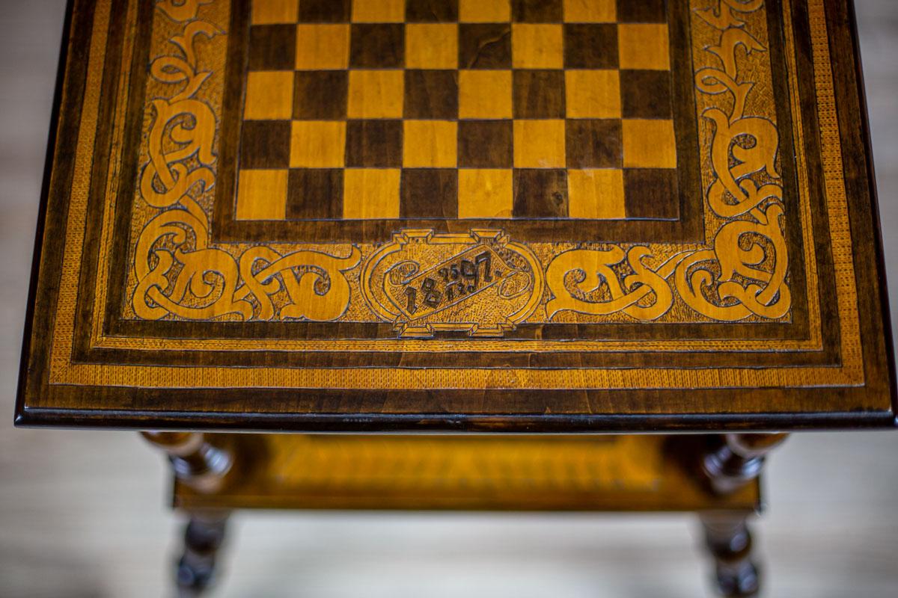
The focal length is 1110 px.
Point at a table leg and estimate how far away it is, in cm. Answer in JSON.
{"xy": [194, 458], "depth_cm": 80.9}
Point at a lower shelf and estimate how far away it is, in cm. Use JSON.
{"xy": [466, 475], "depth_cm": 84.7}
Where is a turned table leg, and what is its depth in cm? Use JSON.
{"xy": [737, 459], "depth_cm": 80.0}
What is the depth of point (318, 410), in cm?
67.4
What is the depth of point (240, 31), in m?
0.74
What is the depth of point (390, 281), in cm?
69.6
